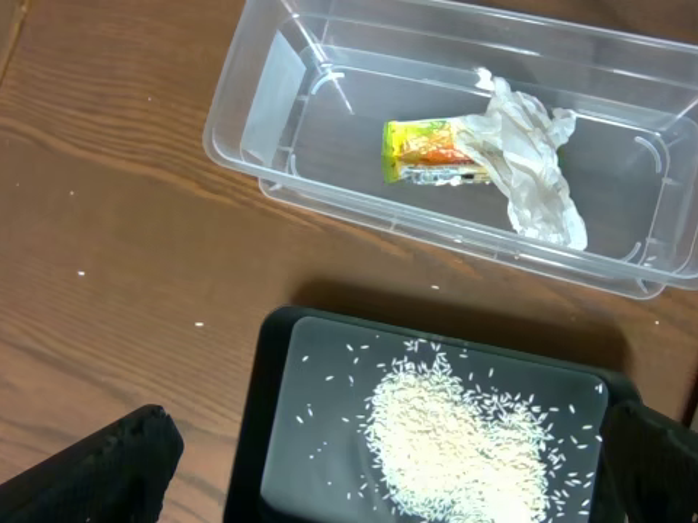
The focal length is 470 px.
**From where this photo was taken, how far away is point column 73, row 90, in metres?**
0.488 m.

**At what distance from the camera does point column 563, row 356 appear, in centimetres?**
34.2 cm.

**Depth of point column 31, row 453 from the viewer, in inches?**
17.9 in.

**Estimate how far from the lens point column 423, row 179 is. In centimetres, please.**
36.5 cm.

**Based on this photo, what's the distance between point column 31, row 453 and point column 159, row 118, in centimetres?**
33.4 cm.

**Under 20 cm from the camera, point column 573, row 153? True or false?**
False.

